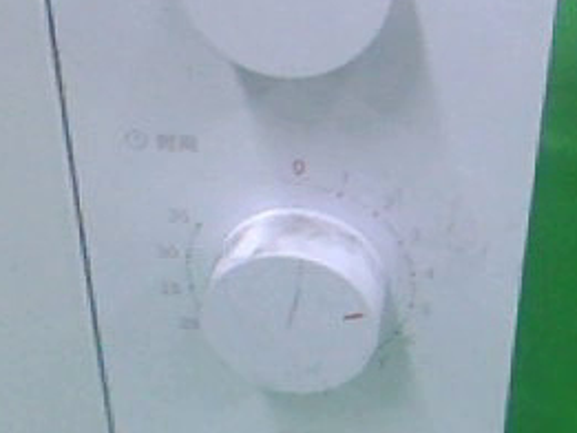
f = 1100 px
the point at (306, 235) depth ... 219 millimeters
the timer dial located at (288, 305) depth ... 219 millimeters
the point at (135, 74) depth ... 216 millimeters
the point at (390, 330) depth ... 237 millimeters
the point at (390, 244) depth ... 226 millimeters
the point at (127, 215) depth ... 233 millimeters
